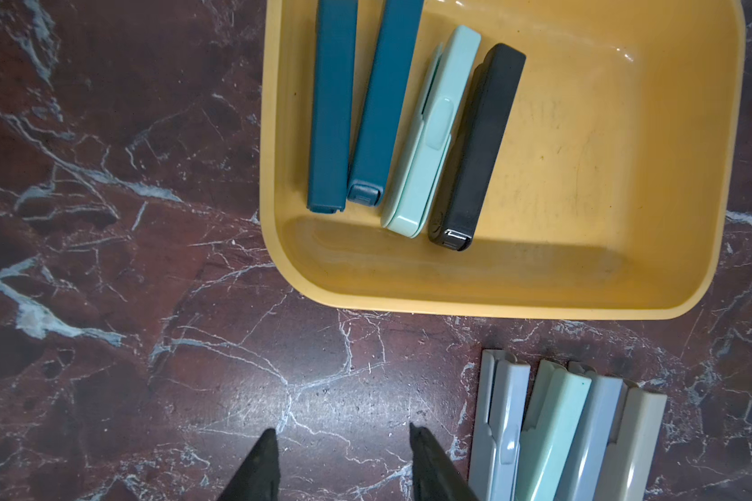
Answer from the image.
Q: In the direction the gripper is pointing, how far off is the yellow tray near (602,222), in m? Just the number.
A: 0.224
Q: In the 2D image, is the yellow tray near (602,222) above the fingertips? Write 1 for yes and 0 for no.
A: 1
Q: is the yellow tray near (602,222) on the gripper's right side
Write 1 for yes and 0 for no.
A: 1
